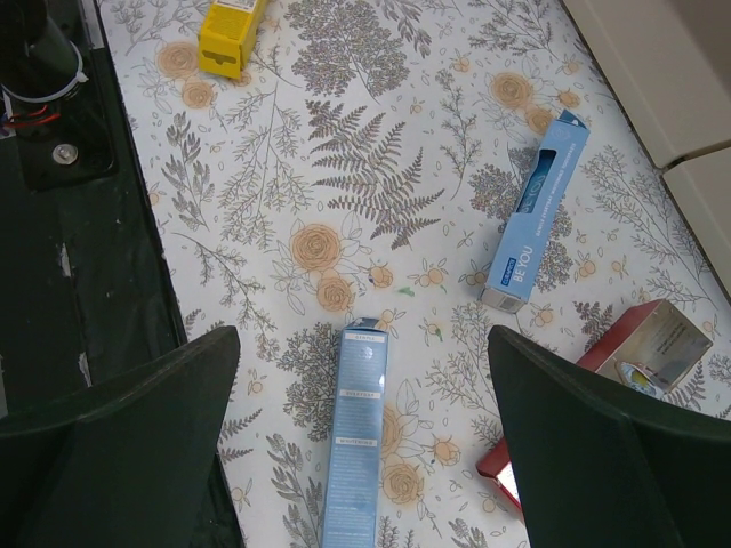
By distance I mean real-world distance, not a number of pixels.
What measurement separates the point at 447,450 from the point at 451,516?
0.146 feet

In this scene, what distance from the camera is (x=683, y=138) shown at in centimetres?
38.4

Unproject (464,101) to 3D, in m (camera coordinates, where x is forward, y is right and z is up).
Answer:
(0.408, 0.090, 0.163)

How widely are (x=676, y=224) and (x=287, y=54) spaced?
0.38 m

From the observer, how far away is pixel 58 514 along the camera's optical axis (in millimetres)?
65

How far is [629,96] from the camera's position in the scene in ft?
1.31

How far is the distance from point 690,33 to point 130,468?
55.0 centimetres

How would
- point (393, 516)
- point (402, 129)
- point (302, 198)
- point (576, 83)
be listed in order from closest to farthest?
point (393, 516), point (302, 198), point (402, 129), point (576, 83)

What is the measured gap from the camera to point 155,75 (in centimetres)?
39.1

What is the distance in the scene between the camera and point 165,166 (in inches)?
14.52

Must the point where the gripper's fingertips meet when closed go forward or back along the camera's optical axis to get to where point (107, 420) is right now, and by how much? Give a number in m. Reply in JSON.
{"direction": "back", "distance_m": 0.073}

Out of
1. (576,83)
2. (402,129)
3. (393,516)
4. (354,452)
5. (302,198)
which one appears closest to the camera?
(354,452)

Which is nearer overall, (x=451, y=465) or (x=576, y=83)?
(x=451, y=465)

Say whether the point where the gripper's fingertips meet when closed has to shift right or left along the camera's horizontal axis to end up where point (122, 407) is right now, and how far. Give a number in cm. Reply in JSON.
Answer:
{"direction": "left", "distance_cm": 4.3}

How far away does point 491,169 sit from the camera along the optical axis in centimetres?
39.1

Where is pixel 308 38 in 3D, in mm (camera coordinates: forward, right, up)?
(414, -53, 224)

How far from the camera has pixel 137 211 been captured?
362 mm

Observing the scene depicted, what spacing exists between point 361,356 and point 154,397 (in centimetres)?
21.7

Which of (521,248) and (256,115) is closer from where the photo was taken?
(521,248)

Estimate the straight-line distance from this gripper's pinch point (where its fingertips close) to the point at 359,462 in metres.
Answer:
0.17

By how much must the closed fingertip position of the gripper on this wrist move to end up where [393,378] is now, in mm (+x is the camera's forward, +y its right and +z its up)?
(188, 22, -56)

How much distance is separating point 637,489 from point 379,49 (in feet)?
1.41

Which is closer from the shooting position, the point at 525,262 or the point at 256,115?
the point at 525,262

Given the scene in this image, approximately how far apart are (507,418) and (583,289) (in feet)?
0.92

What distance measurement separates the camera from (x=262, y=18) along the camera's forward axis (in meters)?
0.42

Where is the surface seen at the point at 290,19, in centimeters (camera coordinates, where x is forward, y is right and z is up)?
(41.8, -7.1, 24.3)

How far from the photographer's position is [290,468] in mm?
315
